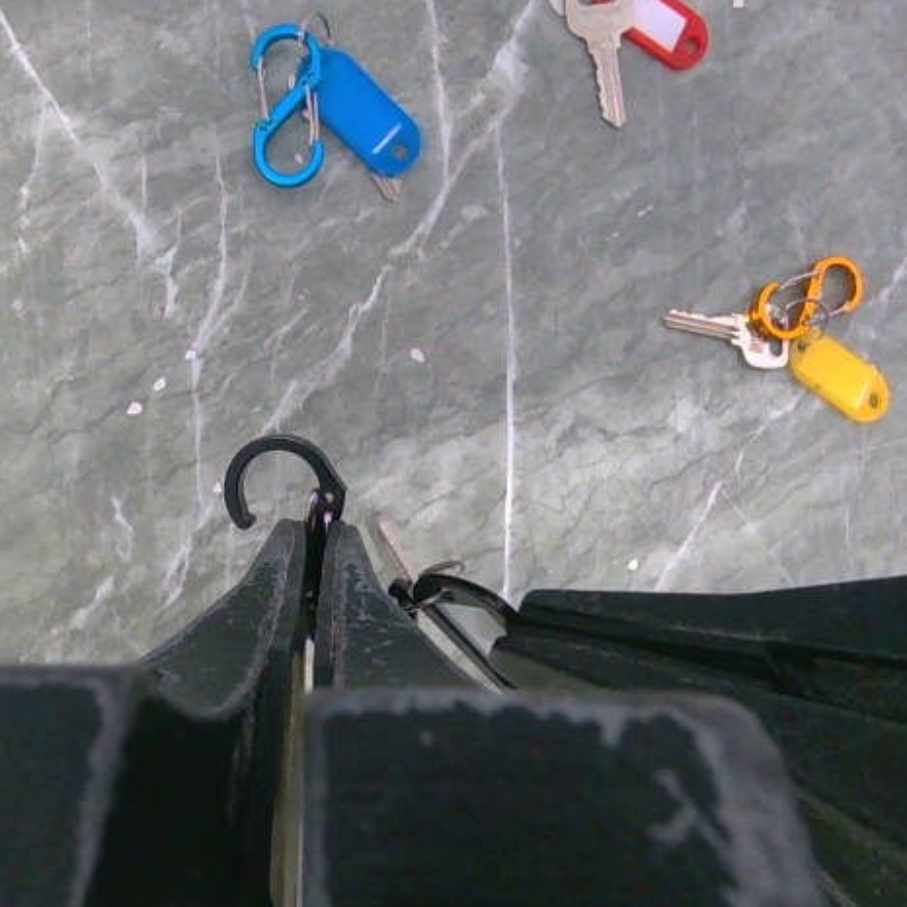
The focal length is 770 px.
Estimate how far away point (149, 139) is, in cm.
24.0
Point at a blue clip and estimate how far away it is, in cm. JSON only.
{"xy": [272, 121], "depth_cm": 24.3}
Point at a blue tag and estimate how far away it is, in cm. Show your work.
Location: (359, 112)
Opposite edges: (322, 75), (410, 163)
Apparent size = √((410 − 322)² + (163 − 75)²) = 124 px
True size ≈ 4.0 cm
Distance = focal length × true size / apparent size = 770 × 4.0 / 124 = 24.8 cm
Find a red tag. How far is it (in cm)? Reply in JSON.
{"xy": [671, 30], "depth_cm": 28.0}
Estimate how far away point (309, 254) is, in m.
0.251
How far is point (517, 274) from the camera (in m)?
0.267
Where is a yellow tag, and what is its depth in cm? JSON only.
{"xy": [828, 367], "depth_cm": 29.0}
